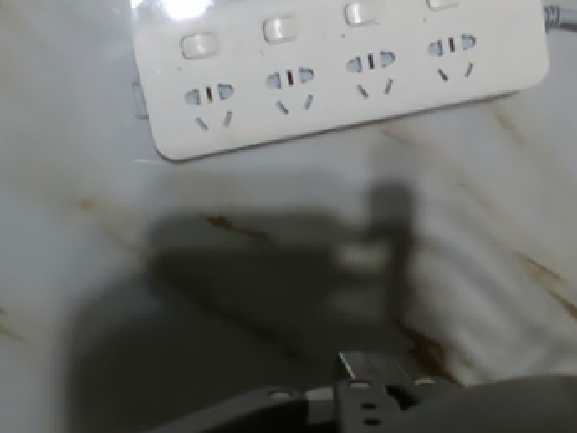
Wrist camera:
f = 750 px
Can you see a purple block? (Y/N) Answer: N.
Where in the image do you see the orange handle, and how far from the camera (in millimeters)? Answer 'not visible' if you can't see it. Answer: not visible
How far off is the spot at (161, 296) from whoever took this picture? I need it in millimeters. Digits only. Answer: 421
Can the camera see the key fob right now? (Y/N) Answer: N.
